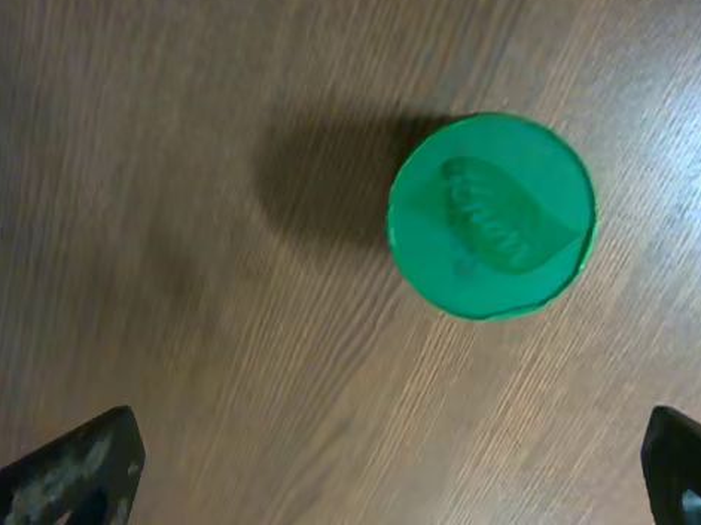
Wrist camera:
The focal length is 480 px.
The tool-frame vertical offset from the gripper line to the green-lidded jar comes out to 23 mm up.
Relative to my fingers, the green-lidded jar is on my right.
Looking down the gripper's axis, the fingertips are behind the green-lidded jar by 71 mm.
